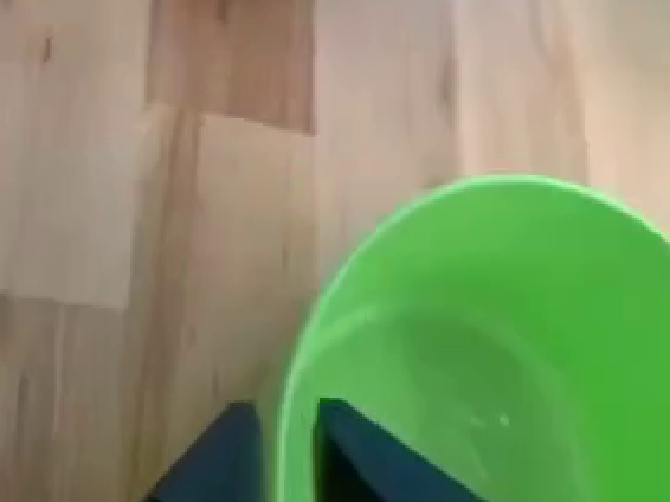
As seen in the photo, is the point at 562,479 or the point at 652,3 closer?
the point at 562,479

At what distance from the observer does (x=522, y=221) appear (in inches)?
6.43

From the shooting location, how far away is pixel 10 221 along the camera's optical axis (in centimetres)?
14.9

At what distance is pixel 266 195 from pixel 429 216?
46 mm

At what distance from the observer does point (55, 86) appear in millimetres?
163

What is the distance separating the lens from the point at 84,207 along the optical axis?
6.22 inches

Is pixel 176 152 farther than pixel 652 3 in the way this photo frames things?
No

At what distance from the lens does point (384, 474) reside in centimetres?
8.0

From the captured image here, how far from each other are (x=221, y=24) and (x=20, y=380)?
0.326 feet

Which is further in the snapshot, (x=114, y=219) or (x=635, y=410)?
(x=635, y=410)

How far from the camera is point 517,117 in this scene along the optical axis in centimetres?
22.8

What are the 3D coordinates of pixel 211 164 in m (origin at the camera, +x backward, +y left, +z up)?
(-0.176, 0.029, 0.020)

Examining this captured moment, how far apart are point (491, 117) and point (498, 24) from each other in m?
0.032

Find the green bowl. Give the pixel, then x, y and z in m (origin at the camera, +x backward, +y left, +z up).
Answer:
(562,429), at (-0.190, -0.053, -0.043)

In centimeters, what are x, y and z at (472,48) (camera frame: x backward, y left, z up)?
(-22.8, -3.7, 5.7)

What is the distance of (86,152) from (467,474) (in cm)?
11.2

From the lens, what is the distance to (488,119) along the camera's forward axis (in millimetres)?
223

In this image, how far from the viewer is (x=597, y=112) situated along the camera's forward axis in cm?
24.5
